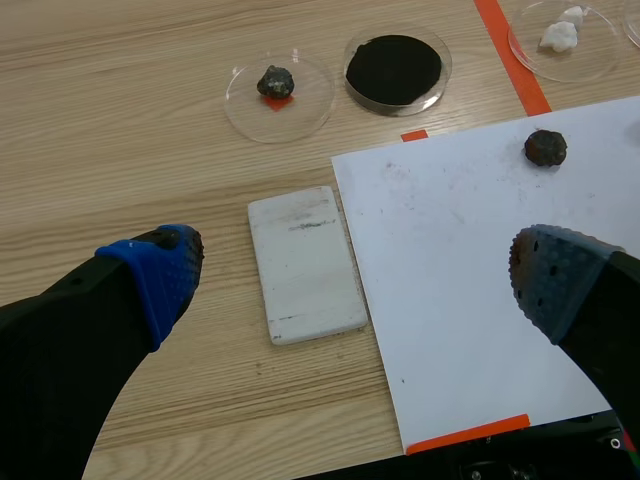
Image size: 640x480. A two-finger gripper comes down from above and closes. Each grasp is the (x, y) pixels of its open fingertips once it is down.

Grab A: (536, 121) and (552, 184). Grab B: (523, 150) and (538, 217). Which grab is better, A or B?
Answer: A

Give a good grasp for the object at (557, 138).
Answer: [[513, 133], [574, 172]]

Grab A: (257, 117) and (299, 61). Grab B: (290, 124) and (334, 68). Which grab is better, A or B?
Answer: A

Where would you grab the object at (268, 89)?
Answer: [[246, 95], [306, 82]]

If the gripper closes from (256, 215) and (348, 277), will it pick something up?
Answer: No

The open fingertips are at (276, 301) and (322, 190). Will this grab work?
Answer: No

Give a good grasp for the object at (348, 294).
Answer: [[244, 278], [364, 250]]

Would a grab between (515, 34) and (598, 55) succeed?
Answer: Yes

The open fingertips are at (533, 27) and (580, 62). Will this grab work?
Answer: Yes

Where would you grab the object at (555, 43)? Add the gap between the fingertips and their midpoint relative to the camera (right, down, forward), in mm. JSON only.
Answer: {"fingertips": [[529, 31], [586, 56]], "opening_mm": 50, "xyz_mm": [196, -171, 326]}

